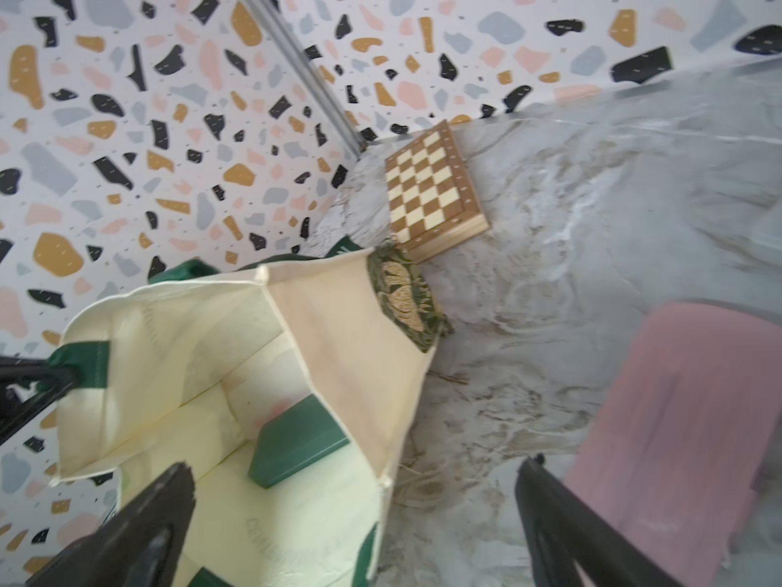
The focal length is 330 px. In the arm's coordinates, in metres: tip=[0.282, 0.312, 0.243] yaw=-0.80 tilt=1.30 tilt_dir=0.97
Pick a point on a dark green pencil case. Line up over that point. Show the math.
Dark green pencil case: pixel (298, 441)
Where the gripper would land: (544, 571)
Gap right in the image ≈ -0.203 m
Gap up in the image ≈ 0.109 m
Image right, in the arm's axes = (cos(yaw), sin(yaw)) = (cos(-0.80), sin(-0.80)) = (0.697, -0.717)
Image up, in the arm's axes = (-sin(yaw), cos(yaw)) = (0.717, 0.697)
Move = gap right · image right + gap up · image up = -0.203 · (0.697, -0.717) + 0.109 · (0.717, 0.697) = (-0.063, 0.222) m
New position = tip + move = (0.282, 0.312) + (-0.063, 0.222) = (0.219, 0.534) m
Distance to move = √((-0.063)² + 0.222²) = 0.231 m
Lined up to begin with (within 0.02 m)? 0.231 ≥ 0.02, so no
